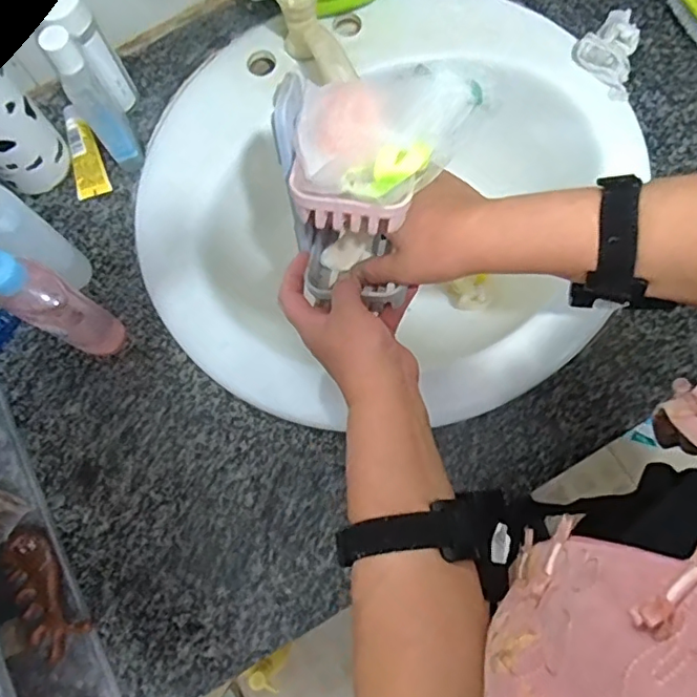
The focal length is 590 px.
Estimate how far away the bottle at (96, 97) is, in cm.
51.4
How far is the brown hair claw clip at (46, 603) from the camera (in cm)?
46.6
